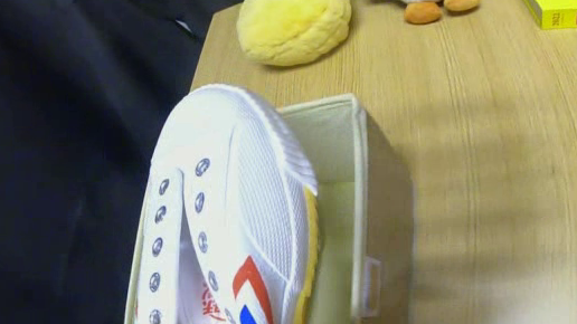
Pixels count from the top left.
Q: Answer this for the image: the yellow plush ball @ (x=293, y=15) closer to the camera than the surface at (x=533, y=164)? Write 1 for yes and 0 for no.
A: 0
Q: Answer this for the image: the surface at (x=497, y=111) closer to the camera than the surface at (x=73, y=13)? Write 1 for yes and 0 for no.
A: 1
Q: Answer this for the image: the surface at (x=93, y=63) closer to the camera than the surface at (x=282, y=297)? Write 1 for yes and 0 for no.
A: 0
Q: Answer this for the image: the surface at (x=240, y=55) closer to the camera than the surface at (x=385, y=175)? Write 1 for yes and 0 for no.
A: 0
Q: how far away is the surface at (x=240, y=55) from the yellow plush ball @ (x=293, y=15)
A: around 19.1 centimetres
